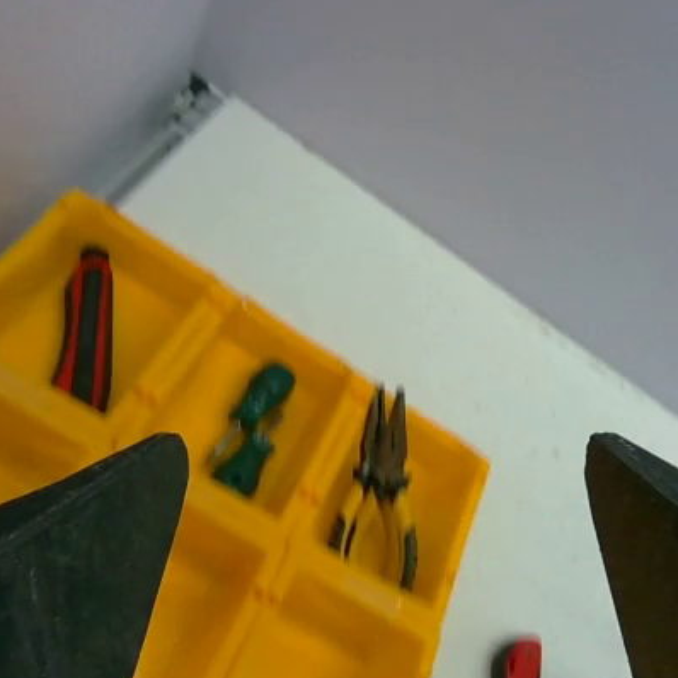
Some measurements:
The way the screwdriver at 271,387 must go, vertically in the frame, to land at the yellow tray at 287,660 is down.
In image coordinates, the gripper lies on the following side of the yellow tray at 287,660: right.
